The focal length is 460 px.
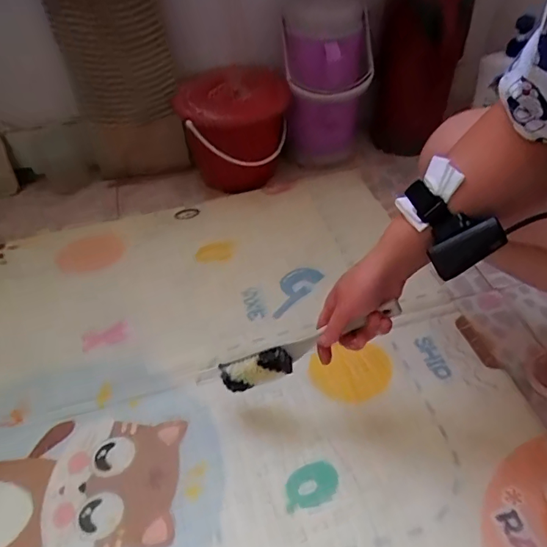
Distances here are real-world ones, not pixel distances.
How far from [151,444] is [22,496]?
16.0 centimetres

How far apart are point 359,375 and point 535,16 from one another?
0.738m

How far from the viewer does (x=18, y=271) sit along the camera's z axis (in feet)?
2.700

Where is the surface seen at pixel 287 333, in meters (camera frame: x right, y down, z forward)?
(0.022, 0.092, 0.712)

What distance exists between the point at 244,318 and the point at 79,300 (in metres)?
0.298

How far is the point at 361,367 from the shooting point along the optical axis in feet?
2.147

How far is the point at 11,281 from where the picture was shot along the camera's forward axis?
0.802 metres

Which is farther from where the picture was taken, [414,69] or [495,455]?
[414,69]

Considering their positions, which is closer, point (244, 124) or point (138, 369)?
point (138, 369)

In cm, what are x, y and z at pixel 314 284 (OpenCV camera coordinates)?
(7.0, 1.9, 77.7)

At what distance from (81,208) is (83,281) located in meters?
0.275

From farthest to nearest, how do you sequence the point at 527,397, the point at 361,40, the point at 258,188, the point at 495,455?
the point at 258,188 → the point at 361,40 → the point at 527,397 → the point at 495,455

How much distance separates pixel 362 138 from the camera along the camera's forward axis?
1.008 metres

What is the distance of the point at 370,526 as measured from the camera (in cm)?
51.5

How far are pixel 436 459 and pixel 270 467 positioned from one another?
0.204m

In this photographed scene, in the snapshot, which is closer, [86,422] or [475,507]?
[475,507]

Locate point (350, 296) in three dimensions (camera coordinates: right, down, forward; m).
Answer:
(0.084, 0.025, 0.505)

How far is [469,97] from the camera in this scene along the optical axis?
3.494 ft

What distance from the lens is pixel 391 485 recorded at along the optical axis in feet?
1.785

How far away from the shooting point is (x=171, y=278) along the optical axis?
0.863 metres

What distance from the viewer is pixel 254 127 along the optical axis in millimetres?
932

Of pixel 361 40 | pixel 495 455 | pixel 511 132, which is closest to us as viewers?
pixel 511 132

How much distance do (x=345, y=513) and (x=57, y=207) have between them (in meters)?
0.861
